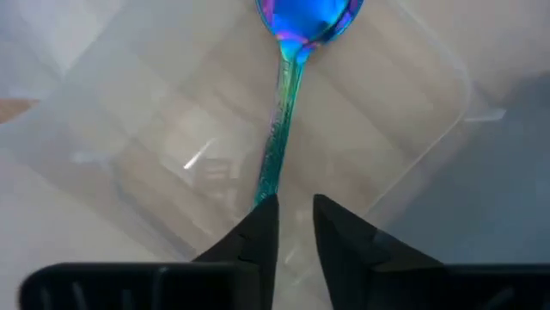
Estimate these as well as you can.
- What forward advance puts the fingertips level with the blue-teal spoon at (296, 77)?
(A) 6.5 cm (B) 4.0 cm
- (B)
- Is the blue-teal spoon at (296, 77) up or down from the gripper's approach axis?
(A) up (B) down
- (A)
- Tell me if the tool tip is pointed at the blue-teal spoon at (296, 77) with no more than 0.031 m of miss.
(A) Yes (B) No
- (B)
